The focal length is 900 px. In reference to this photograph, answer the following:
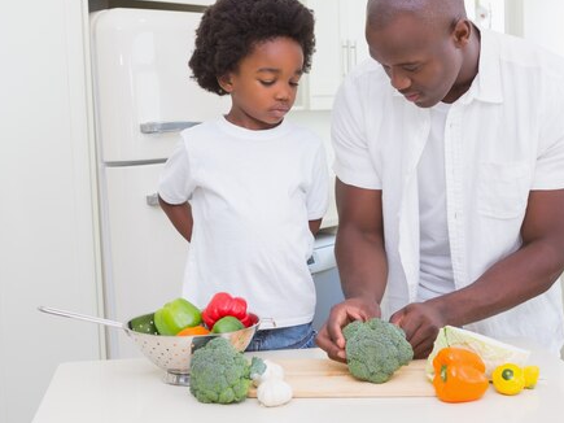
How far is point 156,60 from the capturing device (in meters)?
3.11

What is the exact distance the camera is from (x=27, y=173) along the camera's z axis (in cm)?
296

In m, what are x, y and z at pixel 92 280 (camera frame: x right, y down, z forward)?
(-0.66, 0.24, 3.15)

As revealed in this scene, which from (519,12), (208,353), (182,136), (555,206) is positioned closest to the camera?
(208,353)

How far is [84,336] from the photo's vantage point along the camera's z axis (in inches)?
123

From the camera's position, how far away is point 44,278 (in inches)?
119

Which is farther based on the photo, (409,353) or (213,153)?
(213,153)

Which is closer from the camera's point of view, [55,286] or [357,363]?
[357,363]

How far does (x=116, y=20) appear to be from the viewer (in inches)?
120

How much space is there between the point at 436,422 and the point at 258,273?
2.38 feet

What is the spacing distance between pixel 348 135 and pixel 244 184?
25 cm

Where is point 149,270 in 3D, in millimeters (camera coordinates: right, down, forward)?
(-458, 204, 3139)

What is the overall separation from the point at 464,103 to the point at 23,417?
78.6 inches

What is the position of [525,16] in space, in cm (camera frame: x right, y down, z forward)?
(123, -98, 453)

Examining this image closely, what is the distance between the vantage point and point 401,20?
1.42 meters

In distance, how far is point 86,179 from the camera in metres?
3.10

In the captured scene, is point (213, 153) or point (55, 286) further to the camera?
point (55, 286)

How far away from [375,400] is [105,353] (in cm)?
206

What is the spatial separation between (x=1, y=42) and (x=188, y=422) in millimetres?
2033

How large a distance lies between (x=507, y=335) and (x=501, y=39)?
56 centimetres

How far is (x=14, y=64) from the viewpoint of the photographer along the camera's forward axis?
9.60 feet

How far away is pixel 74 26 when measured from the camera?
120 inches

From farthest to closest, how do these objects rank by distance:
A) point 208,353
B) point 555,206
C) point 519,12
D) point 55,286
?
point 519,12
point 55,286
point 555,206
point 208,353
